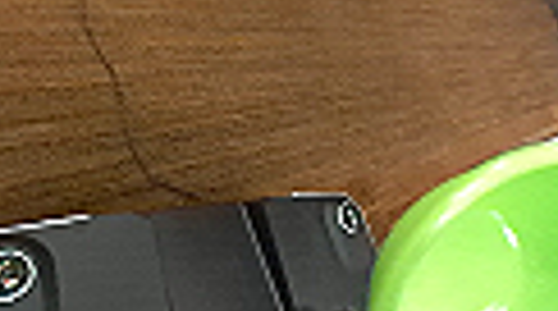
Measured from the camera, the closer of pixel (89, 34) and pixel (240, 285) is pixel (240, 285).
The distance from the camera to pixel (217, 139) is 87.0 centimeters.
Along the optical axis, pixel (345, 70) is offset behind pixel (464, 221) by 90.4 centimeters.
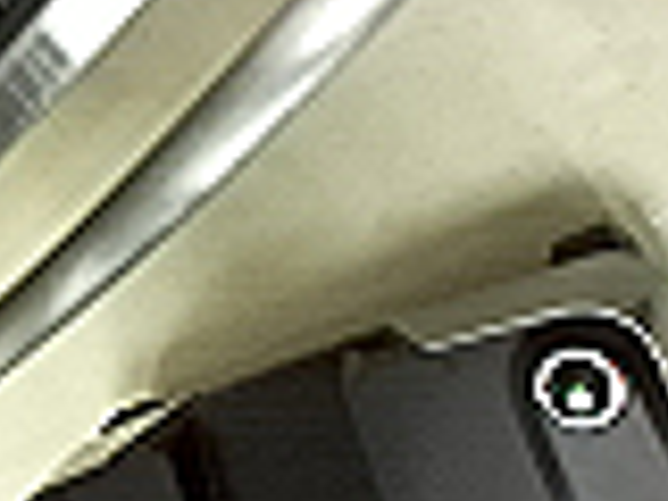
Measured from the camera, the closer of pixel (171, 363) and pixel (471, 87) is pixel (471, 87).
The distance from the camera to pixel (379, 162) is 84.5 centimeters.
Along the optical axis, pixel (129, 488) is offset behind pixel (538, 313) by 16.6 centimeters.
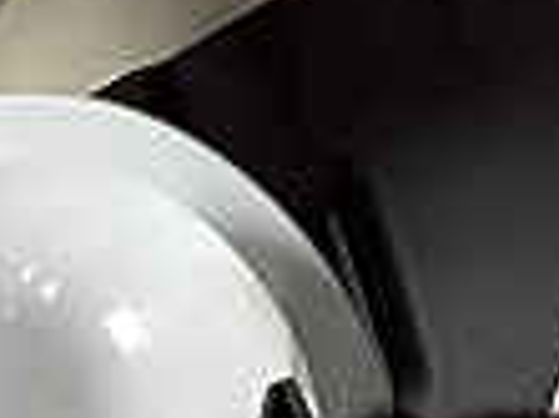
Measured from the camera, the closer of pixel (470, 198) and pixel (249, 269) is pixel (249, 269).
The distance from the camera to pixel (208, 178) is 15.3 centimeters.
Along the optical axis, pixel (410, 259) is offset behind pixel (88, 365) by 21.4 centimeters.
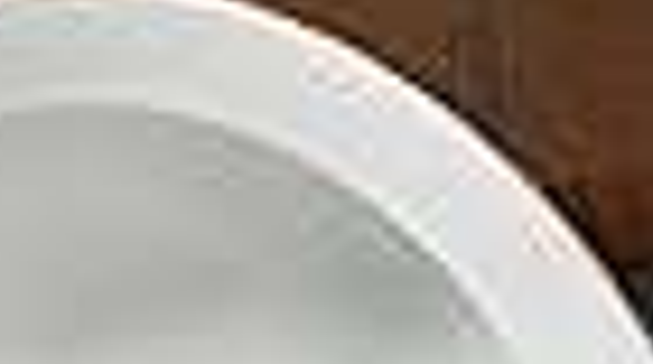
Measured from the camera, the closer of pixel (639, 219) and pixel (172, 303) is pixel (172, 303).
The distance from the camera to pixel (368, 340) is 17.3 centimeters.
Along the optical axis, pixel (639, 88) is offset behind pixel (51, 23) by 62.9 centimeters.
